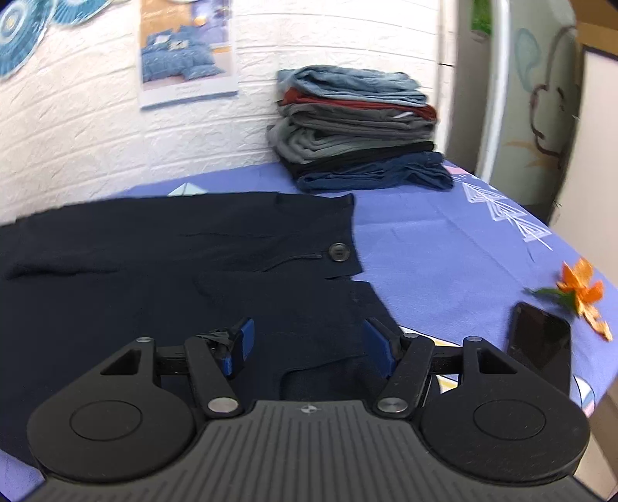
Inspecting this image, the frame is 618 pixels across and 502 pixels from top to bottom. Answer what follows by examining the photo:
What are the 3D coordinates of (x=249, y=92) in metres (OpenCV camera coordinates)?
(-0.114, -0.302, 0.466)

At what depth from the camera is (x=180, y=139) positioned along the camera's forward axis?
478 mm

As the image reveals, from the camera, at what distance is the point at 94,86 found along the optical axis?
1.154 ft

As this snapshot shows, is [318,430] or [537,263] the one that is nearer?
[318,430]

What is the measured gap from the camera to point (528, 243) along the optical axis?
310mm

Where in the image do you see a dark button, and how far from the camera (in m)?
(338, 251), 0.279 m

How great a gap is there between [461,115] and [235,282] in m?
0.679

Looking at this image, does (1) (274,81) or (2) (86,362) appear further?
(1) (274,81)

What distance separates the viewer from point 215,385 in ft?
0.210

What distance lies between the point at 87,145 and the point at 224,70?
1.005 feet

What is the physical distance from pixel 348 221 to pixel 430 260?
0.103m

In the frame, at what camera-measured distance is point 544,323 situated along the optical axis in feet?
0.616

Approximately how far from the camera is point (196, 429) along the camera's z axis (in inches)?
1.92

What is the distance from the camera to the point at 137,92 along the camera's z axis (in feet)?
1.295

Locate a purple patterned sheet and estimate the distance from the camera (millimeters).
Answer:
[436, 238], 330 millimeters

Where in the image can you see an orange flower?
(579, 297)

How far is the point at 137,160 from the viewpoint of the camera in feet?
1.529

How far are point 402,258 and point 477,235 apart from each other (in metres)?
0.127

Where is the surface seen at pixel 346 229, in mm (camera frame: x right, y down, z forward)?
(39, -29, 314)

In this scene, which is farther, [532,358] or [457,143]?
[457,143]

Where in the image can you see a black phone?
[540,339]
